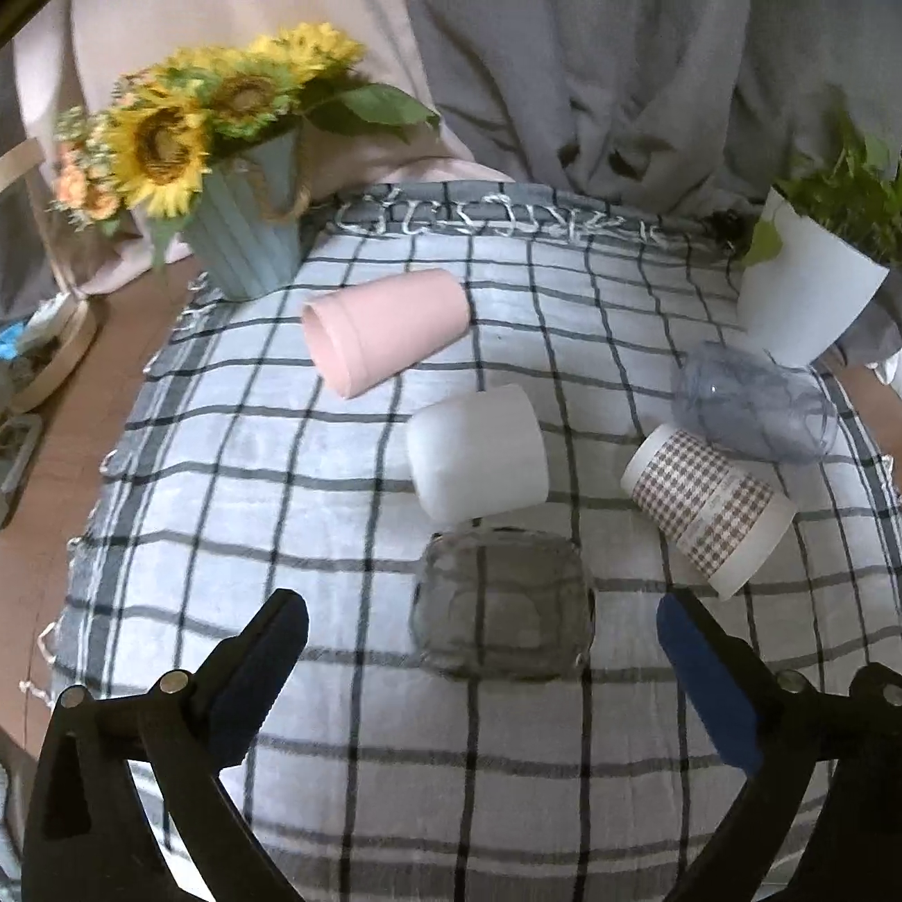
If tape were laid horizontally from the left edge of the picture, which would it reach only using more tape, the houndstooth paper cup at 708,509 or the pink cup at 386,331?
The houndstooth paper cup
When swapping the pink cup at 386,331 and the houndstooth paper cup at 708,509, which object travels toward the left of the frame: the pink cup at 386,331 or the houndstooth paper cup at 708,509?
The houndstooth paper cup
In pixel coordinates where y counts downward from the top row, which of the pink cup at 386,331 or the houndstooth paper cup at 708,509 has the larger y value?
The houndstooth paper cup
